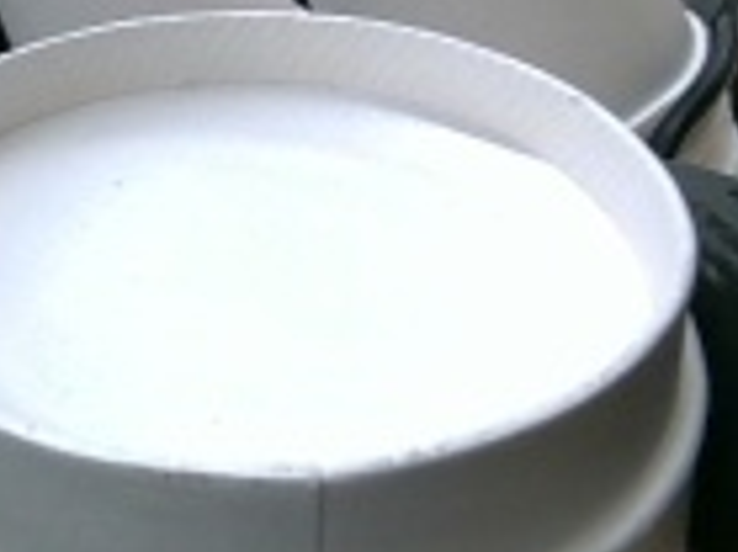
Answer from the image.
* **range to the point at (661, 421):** 3.2in.
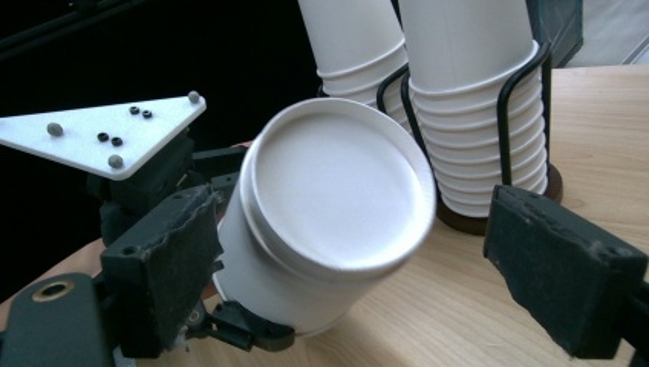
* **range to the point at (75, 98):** 35.9in.
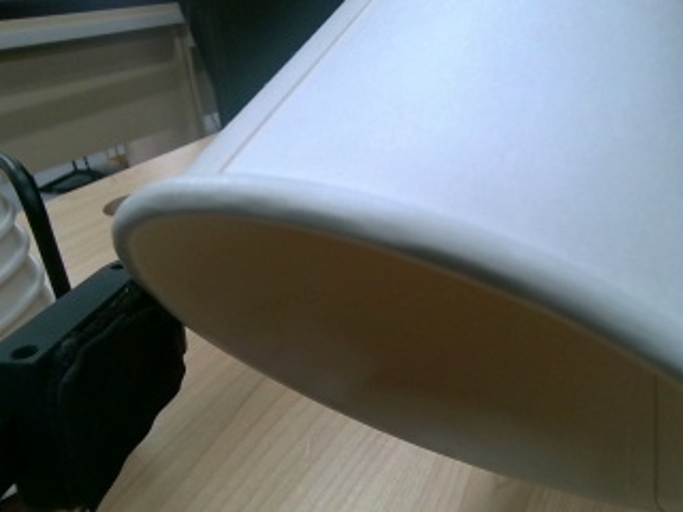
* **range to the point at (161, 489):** 8.0in.
